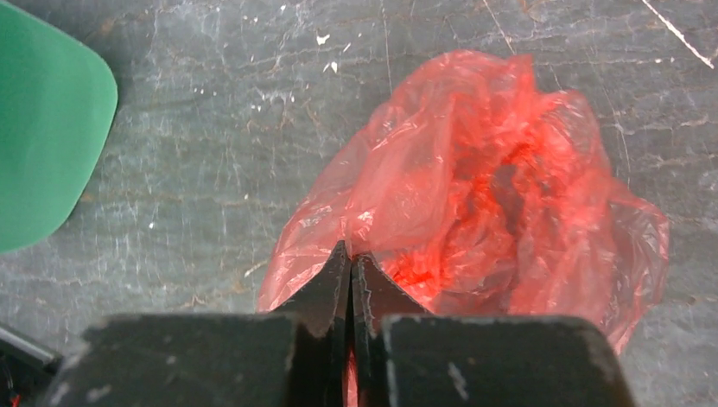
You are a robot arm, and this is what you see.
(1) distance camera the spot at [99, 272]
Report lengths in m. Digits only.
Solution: 0.362
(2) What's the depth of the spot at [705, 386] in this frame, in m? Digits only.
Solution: 0.224
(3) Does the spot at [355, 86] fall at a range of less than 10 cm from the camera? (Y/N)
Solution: N
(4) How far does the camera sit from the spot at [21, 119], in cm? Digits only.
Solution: 39.3
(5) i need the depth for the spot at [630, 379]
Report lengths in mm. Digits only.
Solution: 235
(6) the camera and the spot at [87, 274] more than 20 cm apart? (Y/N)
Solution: Y
